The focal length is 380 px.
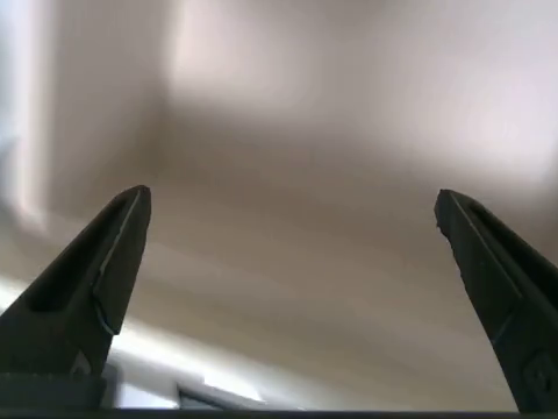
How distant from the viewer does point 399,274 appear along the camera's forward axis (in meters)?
0.32

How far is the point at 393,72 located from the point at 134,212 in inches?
8.97

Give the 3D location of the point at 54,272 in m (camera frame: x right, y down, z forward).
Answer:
(-0.052, 0.015, 0.087)

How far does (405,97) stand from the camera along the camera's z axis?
0.28 m

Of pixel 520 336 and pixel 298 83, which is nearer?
pixel 520 336

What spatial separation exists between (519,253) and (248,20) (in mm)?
253

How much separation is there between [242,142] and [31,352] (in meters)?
0.26

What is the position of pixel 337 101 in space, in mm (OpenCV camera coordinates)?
(44, -82, 292)

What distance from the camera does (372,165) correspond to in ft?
1.00

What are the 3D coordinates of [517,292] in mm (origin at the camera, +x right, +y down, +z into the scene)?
(57, 20, 93)

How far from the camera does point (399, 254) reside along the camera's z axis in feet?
1.06

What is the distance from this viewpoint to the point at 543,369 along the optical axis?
8.4 cm

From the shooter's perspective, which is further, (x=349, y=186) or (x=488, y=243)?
(x=349, y=186)

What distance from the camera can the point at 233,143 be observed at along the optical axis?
0.32 metres

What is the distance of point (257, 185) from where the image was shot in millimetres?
329

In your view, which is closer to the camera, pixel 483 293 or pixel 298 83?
pixel 483 293

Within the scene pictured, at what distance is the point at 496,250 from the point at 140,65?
0.26 m

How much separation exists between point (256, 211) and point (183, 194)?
66mm

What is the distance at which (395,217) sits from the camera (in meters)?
0.31

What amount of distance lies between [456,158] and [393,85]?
0.238ft

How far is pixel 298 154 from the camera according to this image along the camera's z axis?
313mm
